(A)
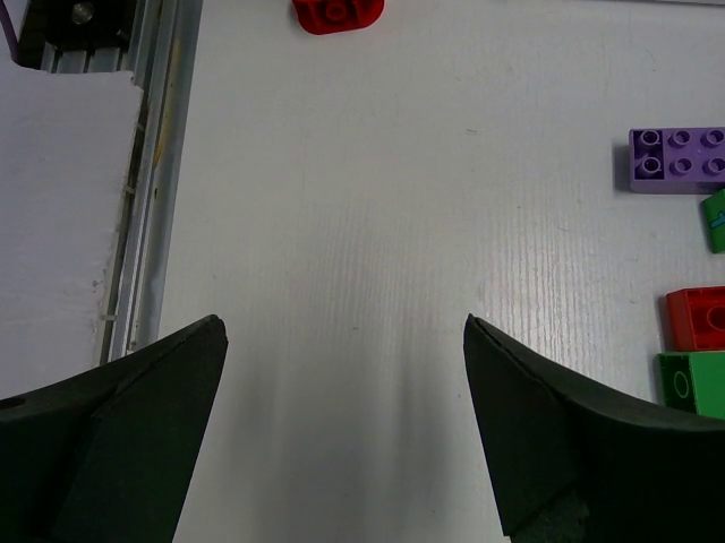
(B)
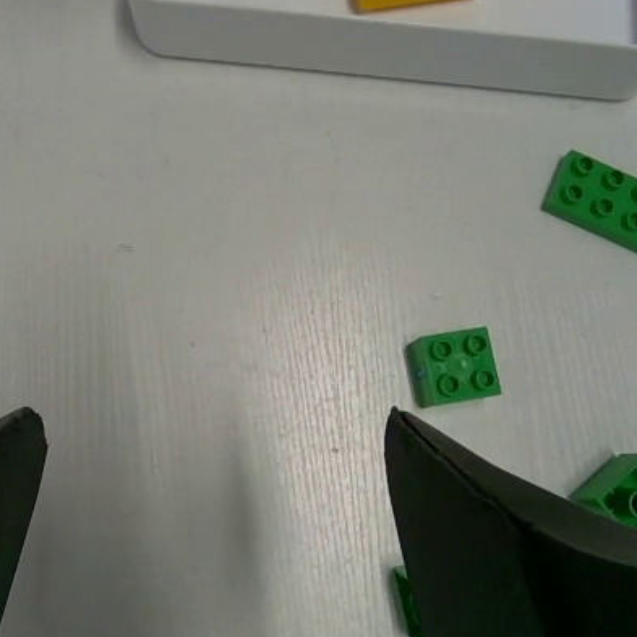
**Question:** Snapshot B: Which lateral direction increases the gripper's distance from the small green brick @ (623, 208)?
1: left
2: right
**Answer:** 1

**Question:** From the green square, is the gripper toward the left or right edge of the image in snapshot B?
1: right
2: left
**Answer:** 2

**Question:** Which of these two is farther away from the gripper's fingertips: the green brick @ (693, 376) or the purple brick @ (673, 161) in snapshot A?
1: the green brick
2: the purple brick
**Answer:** 2

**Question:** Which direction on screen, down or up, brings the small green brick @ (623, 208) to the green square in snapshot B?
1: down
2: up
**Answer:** 1

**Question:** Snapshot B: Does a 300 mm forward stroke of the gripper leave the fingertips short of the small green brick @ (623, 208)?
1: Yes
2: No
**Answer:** 2

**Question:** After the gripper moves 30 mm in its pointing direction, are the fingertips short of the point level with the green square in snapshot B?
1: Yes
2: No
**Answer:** 1

